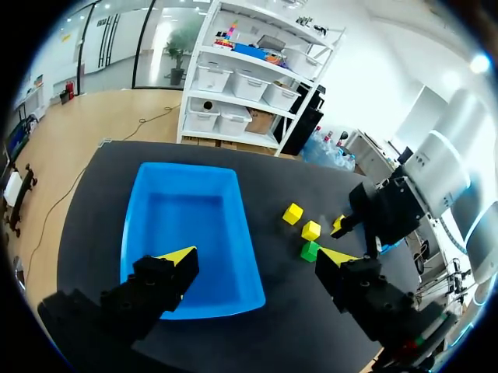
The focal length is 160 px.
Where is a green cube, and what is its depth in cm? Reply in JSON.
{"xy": [310, 249], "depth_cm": 29.4}
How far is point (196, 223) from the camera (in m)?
0.269
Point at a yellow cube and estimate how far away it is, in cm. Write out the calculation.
Position in the image: (292, 214)
Edge pixels: (288, 222), (298, 206)
Apparent size = √((298 − 288)² + (222 − 206)²) = 19 px
True size ≈ 4.1 cm
Distance = focal length × true size / apparent size = 160 × 4.1 / 19 = 34.5 cm
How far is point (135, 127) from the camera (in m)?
1.343
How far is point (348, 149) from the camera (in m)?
2.766
